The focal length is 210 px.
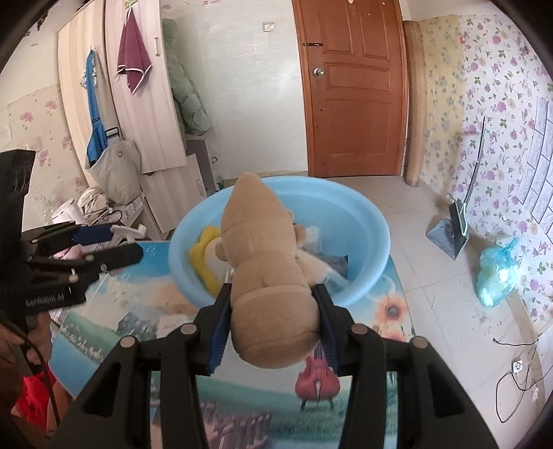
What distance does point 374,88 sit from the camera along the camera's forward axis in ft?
3.862

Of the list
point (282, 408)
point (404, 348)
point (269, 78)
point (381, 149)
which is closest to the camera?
point (404, 348)

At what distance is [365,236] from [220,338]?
0.677ft

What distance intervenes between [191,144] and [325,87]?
3.284 ft

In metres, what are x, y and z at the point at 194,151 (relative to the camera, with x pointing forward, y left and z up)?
(1.222, 0.512, 0.524)

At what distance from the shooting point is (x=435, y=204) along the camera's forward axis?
1.243m

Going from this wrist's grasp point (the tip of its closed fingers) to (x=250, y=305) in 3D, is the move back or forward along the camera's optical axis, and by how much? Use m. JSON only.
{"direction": "back", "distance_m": 0.039}

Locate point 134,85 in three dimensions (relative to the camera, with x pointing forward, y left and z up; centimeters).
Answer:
(56.0, 56.7, 60.3)

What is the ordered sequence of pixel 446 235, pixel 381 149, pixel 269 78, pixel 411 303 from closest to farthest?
pixel 411 303 → pixel 446 235 → pixel 269 78 → pixel 381 149

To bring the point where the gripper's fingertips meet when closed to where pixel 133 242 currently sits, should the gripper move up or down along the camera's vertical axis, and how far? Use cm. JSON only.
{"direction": "up", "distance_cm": 3.0}

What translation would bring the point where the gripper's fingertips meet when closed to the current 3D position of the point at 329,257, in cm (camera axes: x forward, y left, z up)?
(14.0, -7.1, 0.5)

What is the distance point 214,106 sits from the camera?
127.8 cm

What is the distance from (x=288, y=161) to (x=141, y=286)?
1.493 meters

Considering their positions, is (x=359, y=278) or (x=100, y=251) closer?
(x=100, y=251)

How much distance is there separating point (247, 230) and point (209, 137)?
1.495 meters

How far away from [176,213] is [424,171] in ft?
5.999

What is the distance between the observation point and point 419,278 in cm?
83.0

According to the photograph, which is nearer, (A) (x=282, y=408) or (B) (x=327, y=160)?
(A) (x=282, y=408)

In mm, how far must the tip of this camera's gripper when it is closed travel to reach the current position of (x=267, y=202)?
56

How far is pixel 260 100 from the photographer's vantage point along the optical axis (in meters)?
1.280

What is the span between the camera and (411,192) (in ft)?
4.582

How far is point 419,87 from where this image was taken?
100.0 centimetres

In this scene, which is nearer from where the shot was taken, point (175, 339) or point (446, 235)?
point (175, 339)

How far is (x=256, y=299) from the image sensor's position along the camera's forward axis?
9.1 cm

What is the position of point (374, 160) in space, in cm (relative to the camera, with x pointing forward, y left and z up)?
(155.9, -83.8, 60.8)

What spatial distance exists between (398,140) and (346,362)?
1888mm

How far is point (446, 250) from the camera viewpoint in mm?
910
